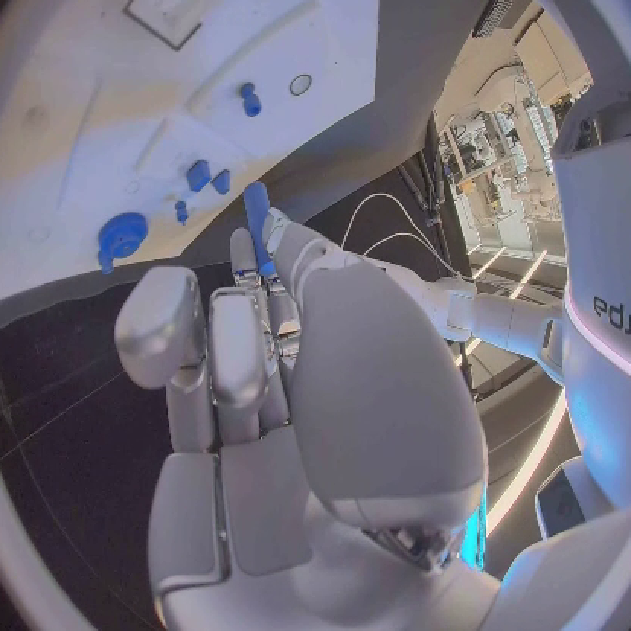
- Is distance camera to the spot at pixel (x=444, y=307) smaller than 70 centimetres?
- yes
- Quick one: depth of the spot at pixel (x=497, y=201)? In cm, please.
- around 230.5 centimetres
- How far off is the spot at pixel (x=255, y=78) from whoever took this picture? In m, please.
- around 0.112 metres
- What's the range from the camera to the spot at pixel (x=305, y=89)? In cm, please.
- around 14.5 centimetres
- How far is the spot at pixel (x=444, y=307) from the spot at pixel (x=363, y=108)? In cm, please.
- around 33.4 centimetres
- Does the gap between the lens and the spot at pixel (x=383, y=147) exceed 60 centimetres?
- no
